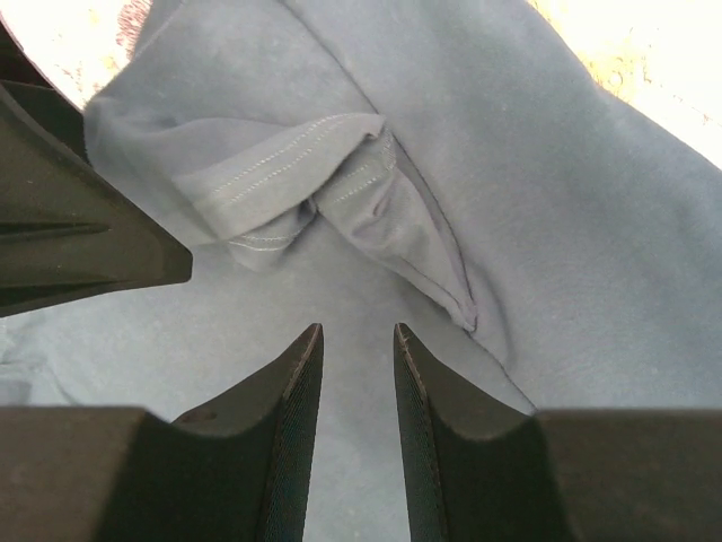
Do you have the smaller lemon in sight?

No

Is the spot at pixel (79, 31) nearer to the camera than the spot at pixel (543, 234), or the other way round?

The spot at pixel (543, 234)

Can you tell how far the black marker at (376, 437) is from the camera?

Not found

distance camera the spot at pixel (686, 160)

0.154 m

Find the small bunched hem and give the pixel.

(340, 192)

